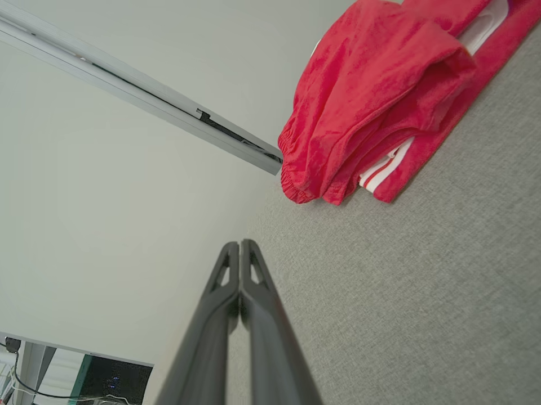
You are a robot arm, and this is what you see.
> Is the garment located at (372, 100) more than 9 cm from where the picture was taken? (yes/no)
Yes
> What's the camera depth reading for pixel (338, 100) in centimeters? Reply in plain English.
Roughly 23.3 cm.
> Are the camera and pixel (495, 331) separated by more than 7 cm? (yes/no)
Yes
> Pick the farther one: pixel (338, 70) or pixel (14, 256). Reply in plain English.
Pixel (14, 256), it's more distant.
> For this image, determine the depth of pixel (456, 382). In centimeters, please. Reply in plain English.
Its depth is about 14.2 cm.
